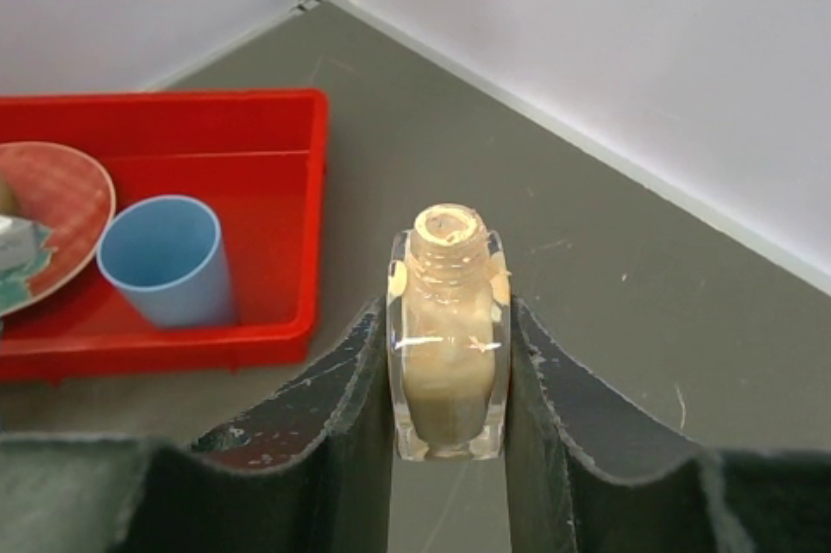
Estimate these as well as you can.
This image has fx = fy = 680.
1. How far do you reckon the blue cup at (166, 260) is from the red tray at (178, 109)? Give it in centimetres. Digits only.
20.6
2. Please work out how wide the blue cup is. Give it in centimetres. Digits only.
8.4
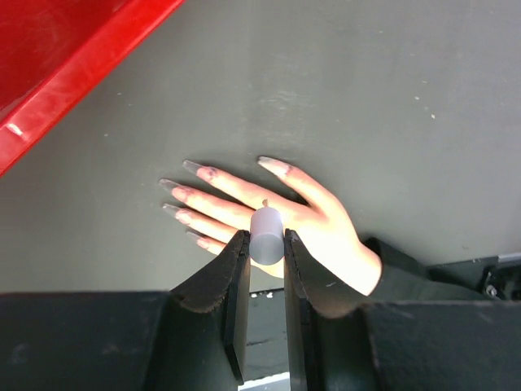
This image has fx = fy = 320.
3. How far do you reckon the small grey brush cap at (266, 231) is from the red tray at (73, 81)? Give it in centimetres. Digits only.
10.0
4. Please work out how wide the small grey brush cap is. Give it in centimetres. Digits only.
1.3
